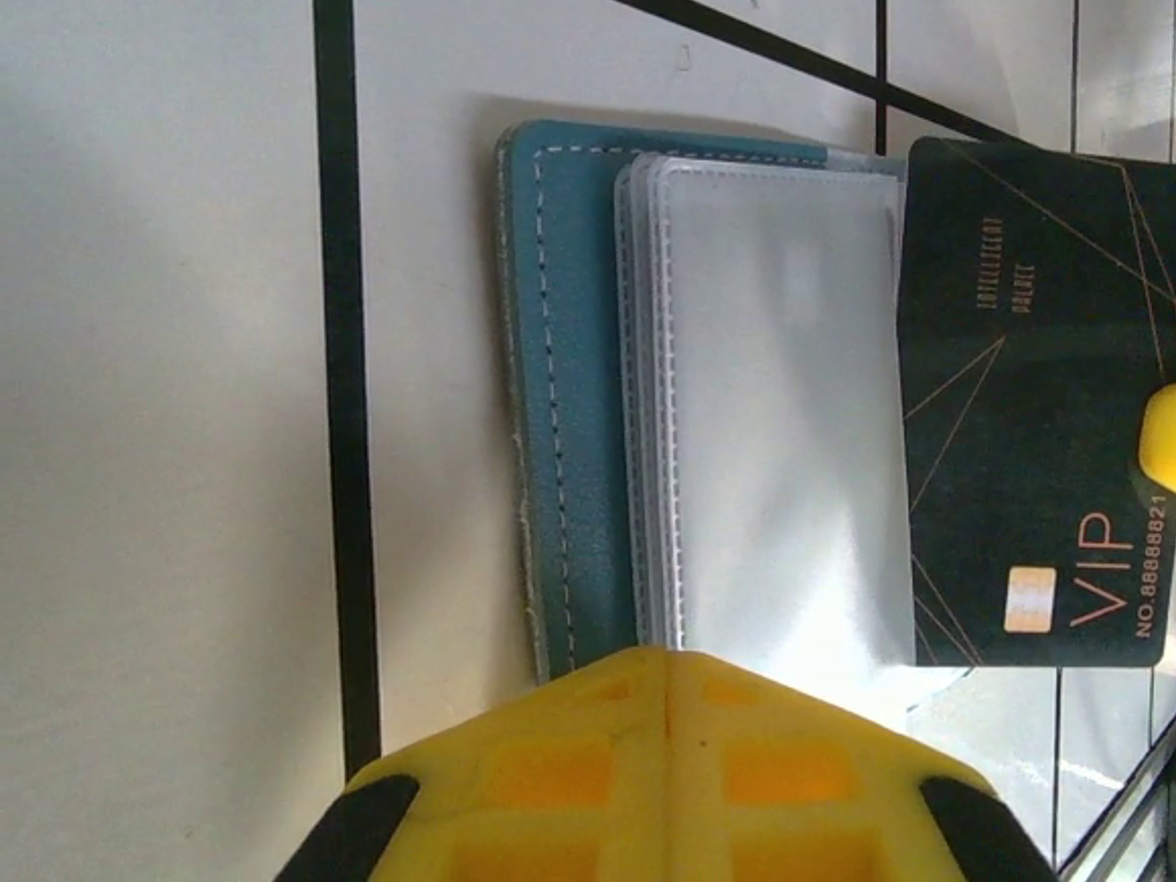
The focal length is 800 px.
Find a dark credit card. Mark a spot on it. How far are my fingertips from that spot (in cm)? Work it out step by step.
Where the fingertips would meet: at (657, 692), depth ≈ 9.4 cm
Dark credit card: at (1047, 396), depth ≈ 13.1 cm
Ahead = object depth - fingertip depth = 13.1 - 9.4 = 3.7 cm
Right of the fingertips ≈ 6.4 cm
Down from the fingertips ≈ -3.5 cm
Straight-line distance = √(ahead² + right² + down²) = √(3.7² + 6.4² + (-3.5)²) = 8.2 cm
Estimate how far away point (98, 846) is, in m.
0.065
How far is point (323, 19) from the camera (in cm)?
7.4
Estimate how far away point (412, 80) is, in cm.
8.0
